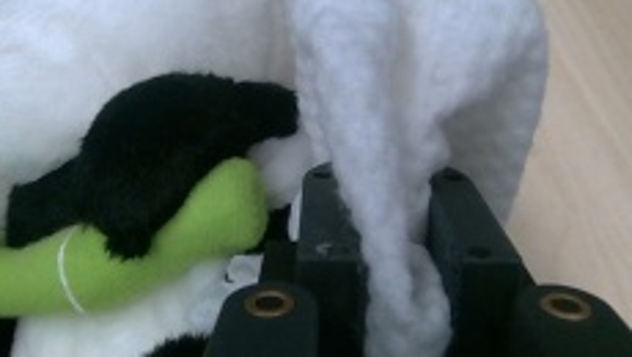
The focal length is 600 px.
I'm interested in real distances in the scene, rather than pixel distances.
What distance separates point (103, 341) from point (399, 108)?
0.281 ft

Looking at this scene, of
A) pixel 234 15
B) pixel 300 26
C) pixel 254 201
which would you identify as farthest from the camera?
pixel 234 15

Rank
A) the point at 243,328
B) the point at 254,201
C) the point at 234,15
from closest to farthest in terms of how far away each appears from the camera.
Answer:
the point at 243,328
the point at 254,201
the point at 234,15

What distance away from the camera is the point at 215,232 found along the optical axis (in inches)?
5.00

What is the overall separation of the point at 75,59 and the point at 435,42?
0.089 meters

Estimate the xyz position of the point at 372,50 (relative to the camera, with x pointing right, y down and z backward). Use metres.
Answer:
(0.008, -0.018, -0.085)

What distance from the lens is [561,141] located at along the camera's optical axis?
251mm

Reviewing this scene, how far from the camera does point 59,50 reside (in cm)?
13.9

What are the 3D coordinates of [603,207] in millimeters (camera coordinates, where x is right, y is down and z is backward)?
(116, 12, -239)

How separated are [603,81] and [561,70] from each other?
0.060ft

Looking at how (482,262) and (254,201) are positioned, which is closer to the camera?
(482,262)

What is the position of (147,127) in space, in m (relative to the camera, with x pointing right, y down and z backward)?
(-0.036, -0.011, -0.127)

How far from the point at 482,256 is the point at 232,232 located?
0.063m

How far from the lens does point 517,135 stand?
0.122 m

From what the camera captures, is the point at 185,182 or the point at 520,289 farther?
the point at 185,182

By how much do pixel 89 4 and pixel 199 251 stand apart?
0.066 metres

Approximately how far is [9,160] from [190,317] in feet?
0.188

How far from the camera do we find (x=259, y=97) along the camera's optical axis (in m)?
0.137

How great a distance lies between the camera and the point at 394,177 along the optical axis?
0.085 meters

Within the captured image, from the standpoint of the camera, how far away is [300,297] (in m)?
0.072

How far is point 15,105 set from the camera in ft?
0.448

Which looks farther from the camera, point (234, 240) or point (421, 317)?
point (234, 240)

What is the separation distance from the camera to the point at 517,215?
9.44 inches
